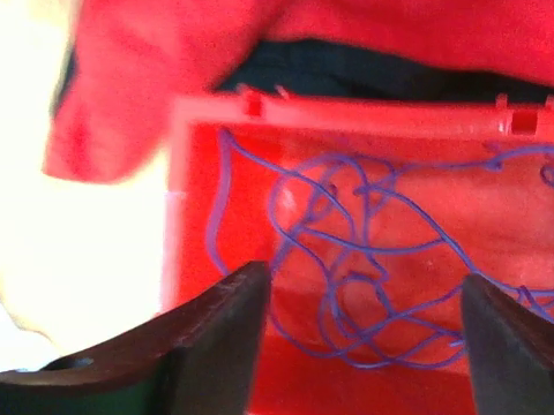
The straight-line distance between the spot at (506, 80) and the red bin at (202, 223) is 0.132 m.
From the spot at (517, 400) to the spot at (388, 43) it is 0.161 m.
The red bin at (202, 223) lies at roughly 0.197 m from the camera.
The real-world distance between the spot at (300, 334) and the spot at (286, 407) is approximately 0.061 m.
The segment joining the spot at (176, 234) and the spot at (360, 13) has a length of 0.124 m.
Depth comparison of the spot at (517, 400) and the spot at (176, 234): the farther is the spot at (176, 234).
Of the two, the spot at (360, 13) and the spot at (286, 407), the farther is the spot at (360, 13).
